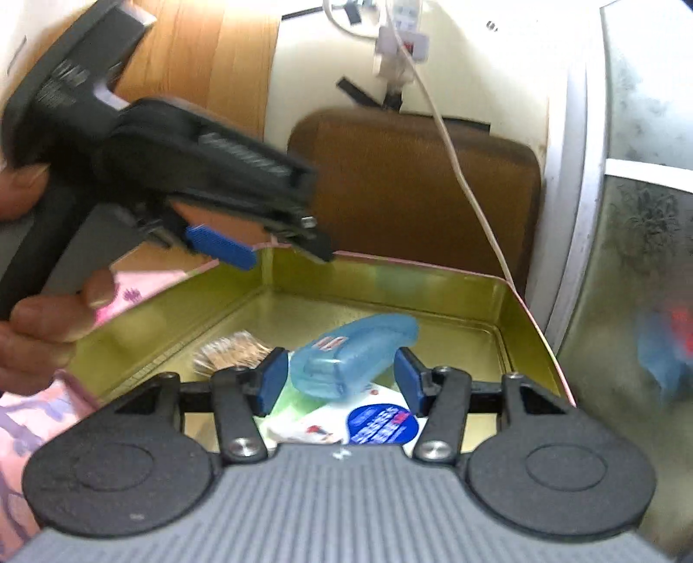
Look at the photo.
- Tell me the distance between the camera and pixel (156, 124). Use a full sentence.
- The estimated depth of pixel (156, 124) from the camera is 0.076 meters.
- What's the distance between pixel (516, 308) and the small brownish packet at pixel (230, 351)? Use a full sentence.
- The real-world distance between pixel (516, 308) and the small brownish packet at pixel (230, 351) is approximately 0.268 meters.
- How much more remote from the camera is the gold-lined tin box at pixel (390, 282) than the small brownish packet at pixel (230, 351)? Use a full sentence.
- Subtracting the depth of the small brownish packet at pixel (230, 351) from that of the gold-lined tin box at pixel (390, 282) gives 0.140 meters.
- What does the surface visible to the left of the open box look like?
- pink patterned fabric
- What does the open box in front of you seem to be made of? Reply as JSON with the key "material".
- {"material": "metal"}
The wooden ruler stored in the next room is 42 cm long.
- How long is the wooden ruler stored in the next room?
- 42 cm
- Could you estimate how far the translucent blue plastic case at pixel (355, 355) is from the camera? Use a full sentence.
- Seen from the camera, the translucent blue plastic case at pixel (355, 355) lies at a depth of 0.227 meters.
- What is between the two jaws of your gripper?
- a translucent blue plastic object
